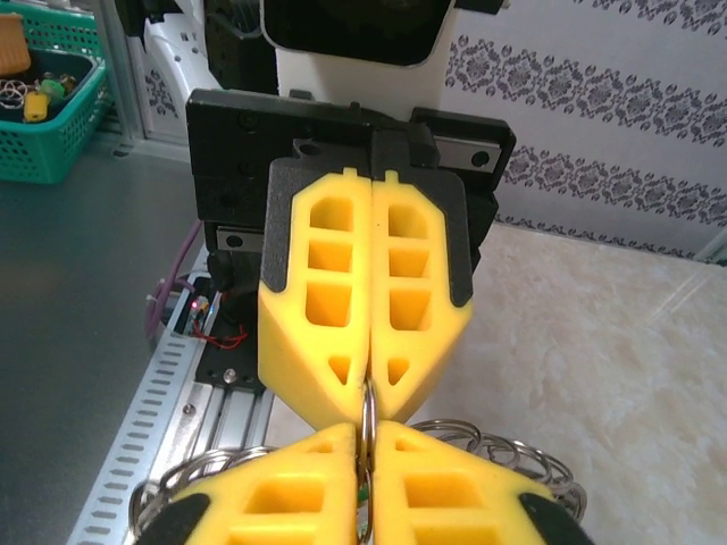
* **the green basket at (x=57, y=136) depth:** 0.537 m.
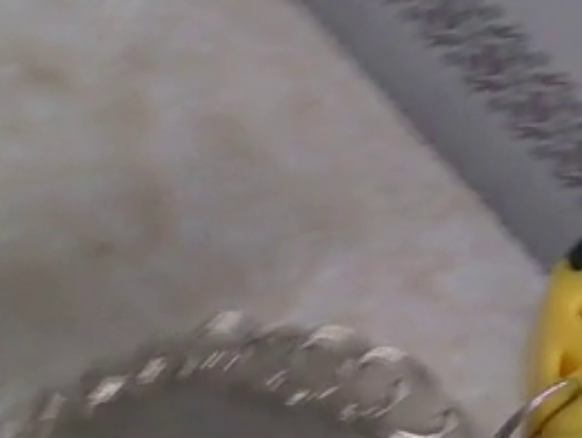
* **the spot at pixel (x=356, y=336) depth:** 0.527 m.
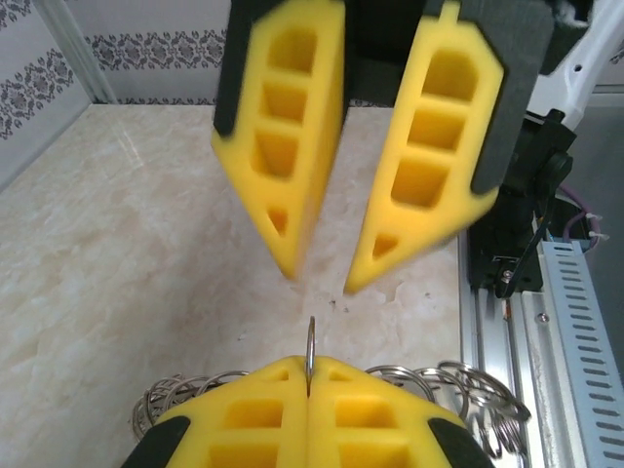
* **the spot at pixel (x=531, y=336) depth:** 0.361 m.
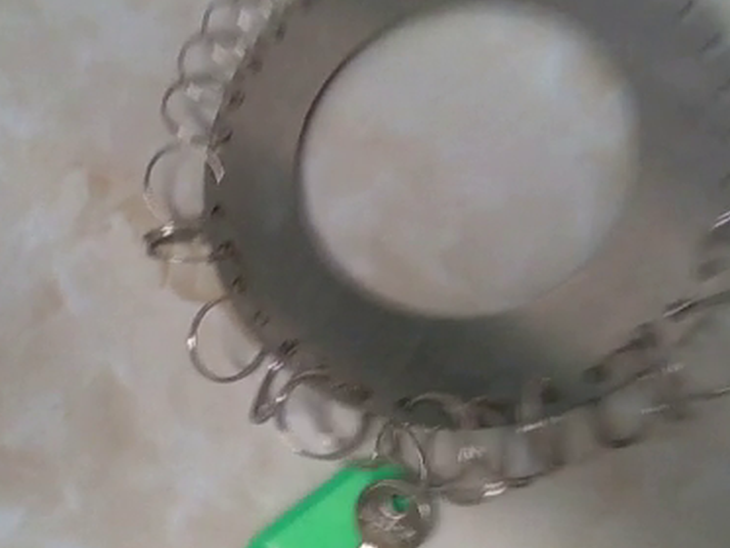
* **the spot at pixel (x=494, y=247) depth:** 0.197 m.
